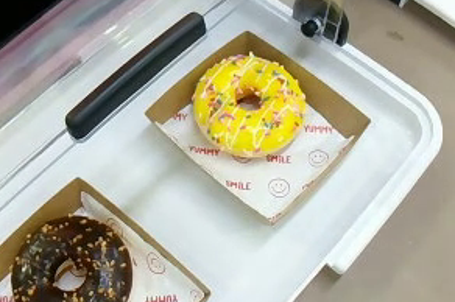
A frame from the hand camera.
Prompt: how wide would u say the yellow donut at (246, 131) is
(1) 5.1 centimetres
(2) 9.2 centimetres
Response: 2

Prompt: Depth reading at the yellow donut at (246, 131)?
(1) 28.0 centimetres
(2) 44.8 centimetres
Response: 2

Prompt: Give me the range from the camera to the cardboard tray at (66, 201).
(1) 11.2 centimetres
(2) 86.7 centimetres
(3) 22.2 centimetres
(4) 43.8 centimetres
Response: 4

